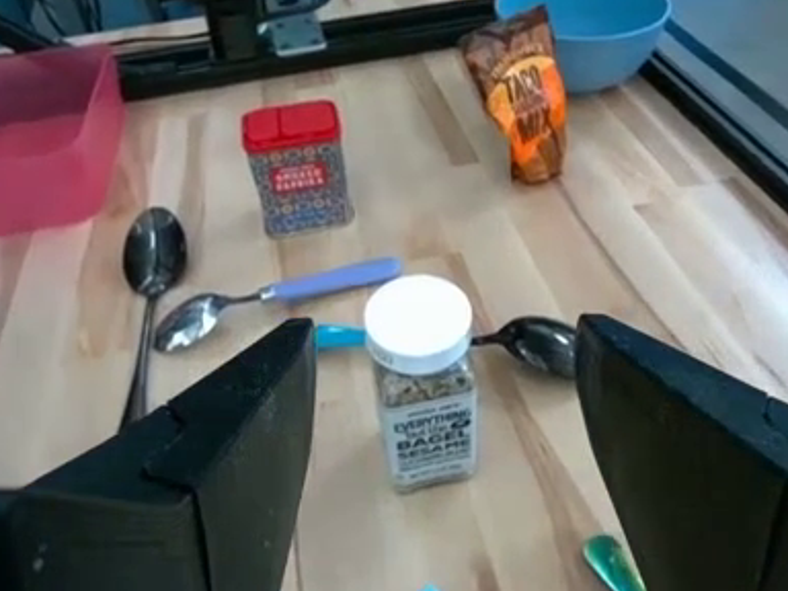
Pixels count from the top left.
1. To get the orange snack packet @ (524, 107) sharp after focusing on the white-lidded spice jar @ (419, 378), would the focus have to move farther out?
Yes.
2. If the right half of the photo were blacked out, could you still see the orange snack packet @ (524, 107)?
No.
